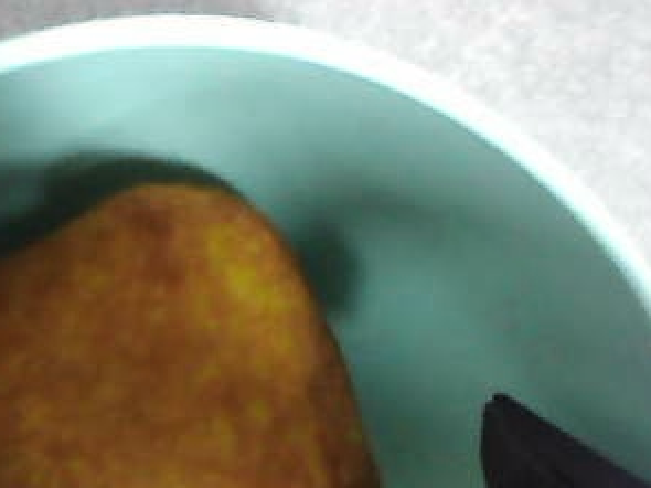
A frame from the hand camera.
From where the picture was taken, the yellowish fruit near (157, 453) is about 11 cm away.
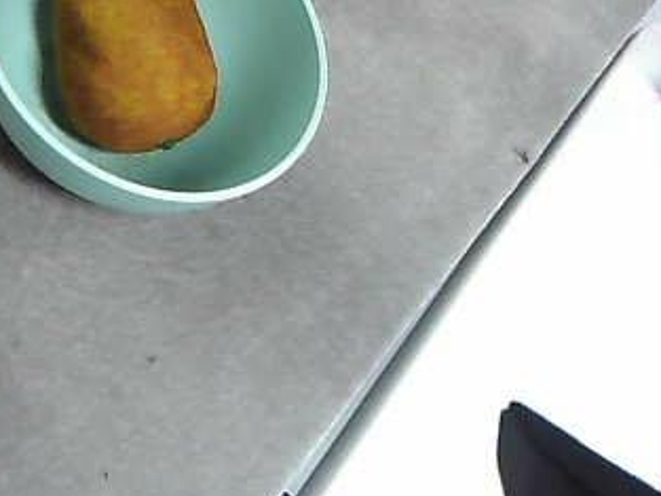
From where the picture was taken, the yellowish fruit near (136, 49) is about 31 cm away.
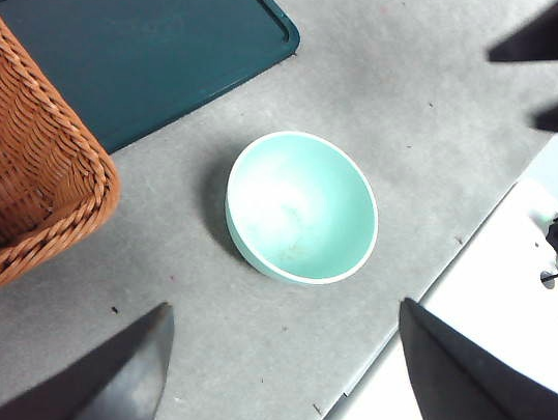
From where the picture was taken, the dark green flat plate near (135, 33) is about 41 cm away.
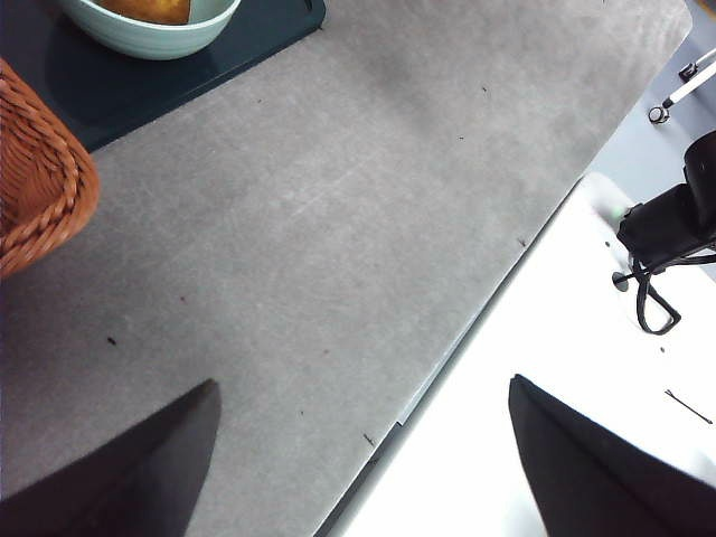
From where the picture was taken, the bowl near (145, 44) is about 30 cm away.
